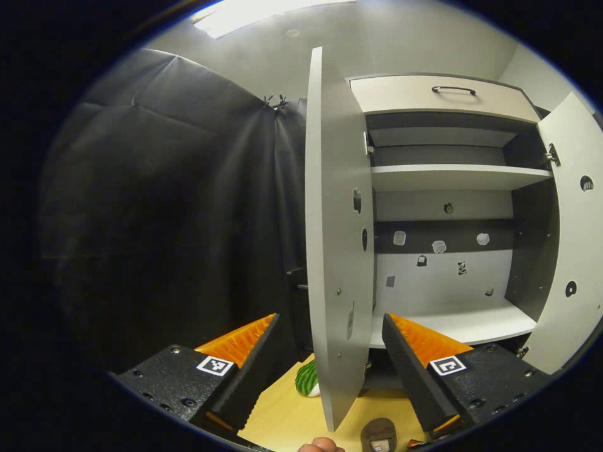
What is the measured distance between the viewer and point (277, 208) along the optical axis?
815 millimetres

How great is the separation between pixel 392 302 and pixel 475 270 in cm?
32.6

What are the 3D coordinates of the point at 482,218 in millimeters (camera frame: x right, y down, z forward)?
(574, -33, 449)

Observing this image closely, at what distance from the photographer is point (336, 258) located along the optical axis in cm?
19.1

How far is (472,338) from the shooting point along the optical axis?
29.5cm

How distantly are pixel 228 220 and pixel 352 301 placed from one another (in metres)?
0.501

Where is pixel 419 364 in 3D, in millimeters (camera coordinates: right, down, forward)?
(52, 75, 60)

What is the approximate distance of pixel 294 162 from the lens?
0.799 m

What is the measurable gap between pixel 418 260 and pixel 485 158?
47.6 cm

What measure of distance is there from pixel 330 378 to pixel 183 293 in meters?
0.435

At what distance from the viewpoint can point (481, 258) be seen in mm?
453

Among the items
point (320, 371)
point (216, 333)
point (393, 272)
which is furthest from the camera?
point (393, 272)

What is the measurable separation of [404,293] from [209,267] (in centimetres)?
63.1

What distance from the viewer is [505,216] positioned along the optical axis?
1.321 ft

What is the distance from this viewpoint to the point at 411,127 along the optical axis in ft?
1.265

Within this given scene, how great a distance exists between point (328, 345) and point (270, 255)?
0.626m

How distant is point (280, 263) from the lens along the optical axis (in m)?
0.803

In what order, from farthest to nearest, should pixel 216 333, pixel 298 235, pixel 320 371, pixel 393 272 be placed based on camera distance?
pixel 298 235
pixel 393 272
pixel 216 333
pixel 320 371

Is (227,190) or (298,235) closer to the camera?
(227,190)

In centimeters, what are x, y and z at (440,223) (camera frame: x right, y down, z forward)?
(43.4, -1.2, 52.2)

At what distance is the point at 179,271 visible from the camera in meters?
0.440

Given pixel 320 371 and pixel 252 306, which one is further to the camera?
pixel 252 306

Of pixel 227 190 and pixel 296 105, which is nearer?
pixel 227 190
